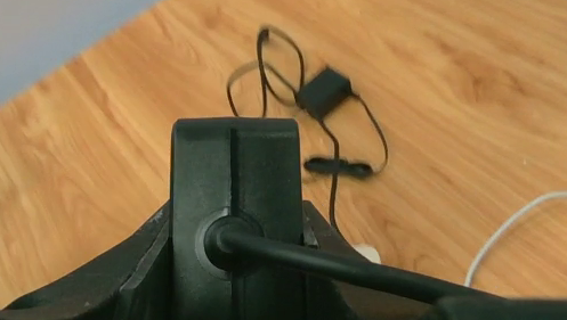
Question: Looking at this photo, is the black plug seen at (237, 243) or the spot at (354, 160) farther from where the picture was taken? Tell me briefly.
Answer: The spot at (354, 160) is farther.

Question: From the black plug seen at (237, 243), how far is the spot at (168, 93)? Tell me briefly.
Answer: Somewhere around 19.8 inches.

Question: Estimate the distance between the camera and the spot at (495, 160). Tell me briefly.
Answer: 17.3 inches.

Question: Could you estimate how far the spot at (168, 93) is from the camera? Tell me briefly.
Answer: It's roughly 22.7 inches from the lens.

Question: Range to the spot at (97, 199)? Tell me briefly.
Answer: It's 19.9 inches away.

